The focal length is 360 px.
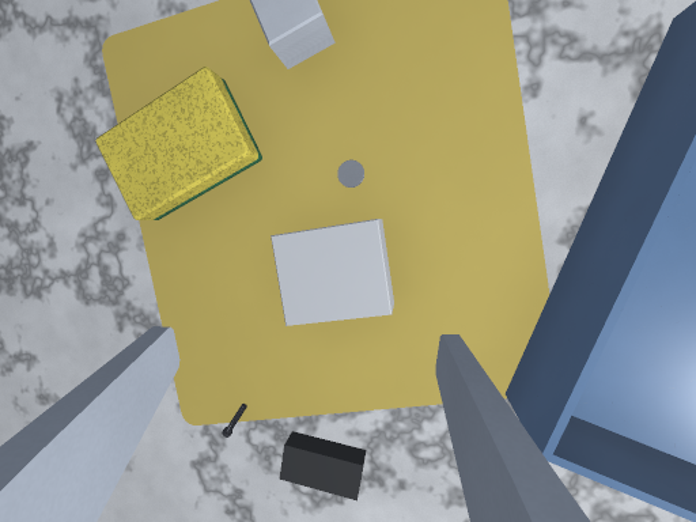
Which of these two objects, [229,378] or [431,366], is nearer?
[431,366]

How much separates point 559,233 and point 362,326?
0.497 feet

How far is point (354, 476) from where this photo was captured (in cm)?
26.7

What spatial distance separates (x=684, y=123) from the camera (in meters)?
0.17

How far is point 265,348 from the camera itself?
0.950 ft

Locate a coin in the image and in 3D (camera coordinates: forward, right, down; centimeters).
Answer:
[351,173], at (26.2, 0.2, -6.3)

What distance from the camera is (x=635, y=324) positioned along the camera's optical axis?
0.24 meters

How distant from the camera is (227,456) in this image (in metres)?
0.31

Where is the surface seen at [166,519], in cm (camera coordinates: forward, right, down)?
(32.3, -16.2, 23.1)

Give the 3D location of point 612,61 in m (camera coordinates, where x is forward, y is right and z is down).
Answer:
(0.229, 0.167, -0.126)

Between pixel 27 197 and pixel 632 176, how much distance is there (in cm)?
45.0

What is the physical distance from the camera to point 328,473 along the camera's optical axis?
0.27 m

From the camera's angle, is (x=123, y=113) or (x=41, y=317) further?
(x=41, y=317)

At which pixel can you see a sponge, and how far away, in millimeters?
(178, 146), 257 millimeters

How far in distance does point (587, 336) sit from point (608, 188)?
0.10 metres

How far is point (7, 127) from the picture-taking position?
31.0cm

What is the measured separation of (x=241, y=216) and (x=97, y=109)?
0.492 feet

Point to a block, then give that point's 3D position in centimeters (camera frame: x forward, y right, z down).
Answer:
(333, 272), at (23.6, -0.9, 0.8)

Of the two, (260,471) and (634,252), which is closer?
(634,252)

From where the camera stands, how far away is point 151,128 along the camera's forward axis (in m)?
0.26

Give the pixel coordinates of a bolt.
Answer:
(234, 422)
